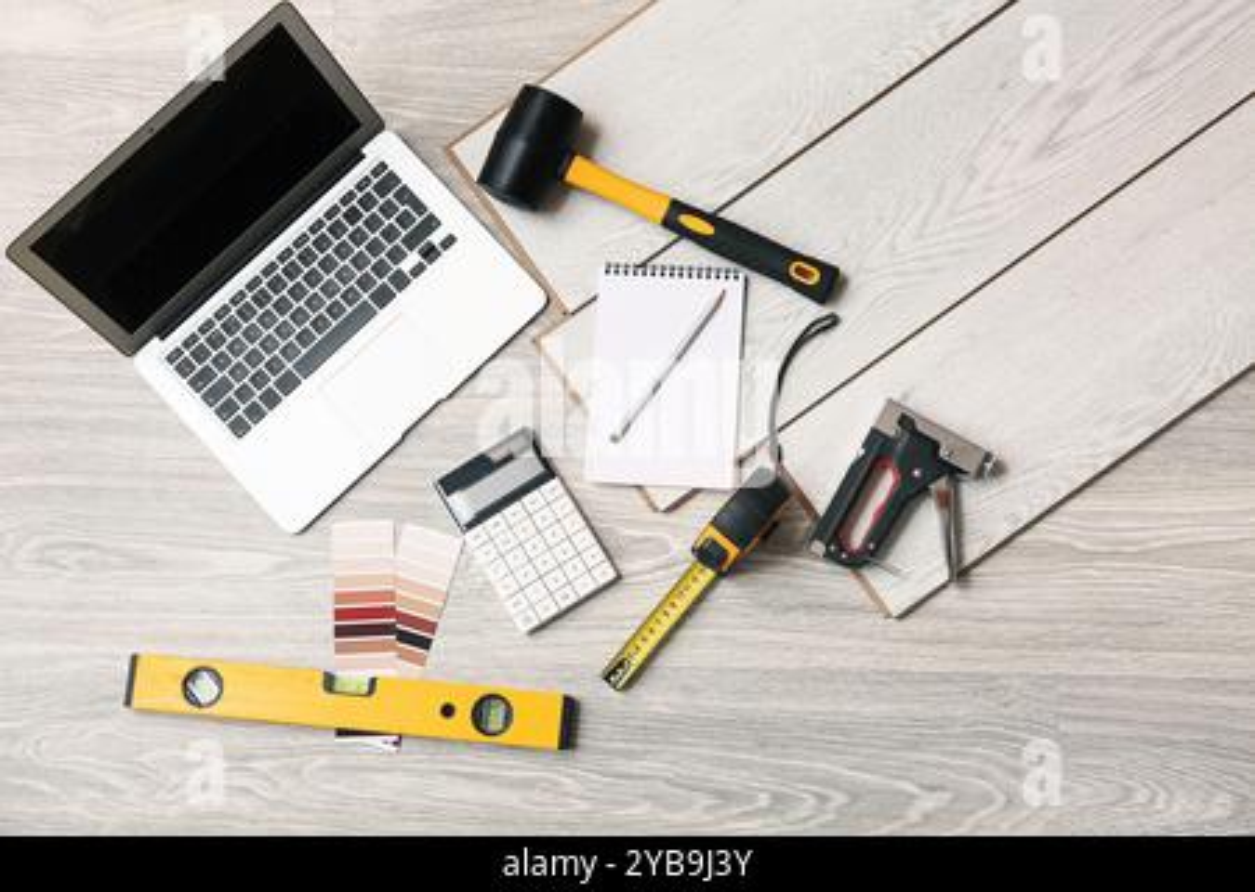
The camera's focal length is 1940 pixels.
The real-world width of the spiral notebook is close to 0.14 meters.
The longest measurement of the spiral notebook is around 0.20 meters.
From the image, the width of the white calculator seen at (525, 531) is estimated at 0.10 meters.
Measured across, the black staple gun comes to 0.14 meters.
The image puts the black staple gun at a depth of 1.77 meters.
